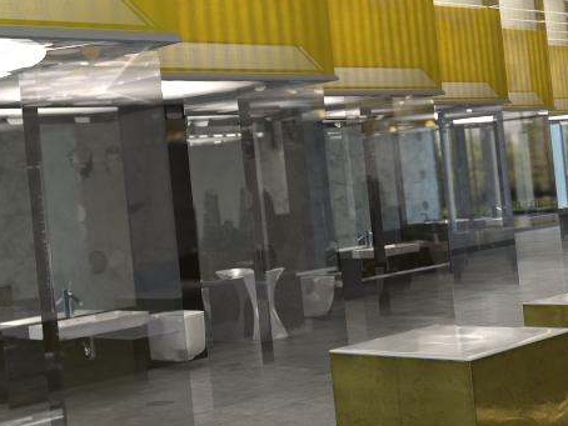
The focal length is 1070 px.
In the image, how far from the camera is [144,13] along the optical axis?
9034 millimetres

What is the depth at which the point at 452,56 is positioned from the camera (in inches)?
877

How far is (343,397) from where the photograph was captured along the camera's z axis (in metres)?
8.79

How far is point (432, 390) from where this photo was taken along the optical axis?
27.0ft

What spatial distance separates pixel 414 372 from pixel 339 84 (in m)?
9.25

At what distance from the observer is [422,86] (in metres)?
18.6

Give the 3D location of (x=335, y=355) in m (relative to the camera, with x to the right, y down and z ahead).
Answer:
(0.38, 1.14, 8.80)

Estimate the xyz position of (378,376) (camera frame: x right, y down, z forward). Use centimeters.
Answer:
(69, 127, 854)

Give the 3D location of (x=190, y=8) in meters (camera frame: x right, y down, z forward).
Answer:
(-1.10, -2.41, 12.46)

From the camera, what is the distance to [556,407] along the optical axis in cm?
885

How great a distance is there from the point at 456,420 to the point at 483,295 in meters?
14.4

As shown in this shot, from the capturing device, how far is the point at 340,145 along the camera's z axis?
75.8 feet

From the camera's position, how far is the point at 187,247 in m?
16.4

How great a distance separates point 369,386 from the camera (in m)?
8.60
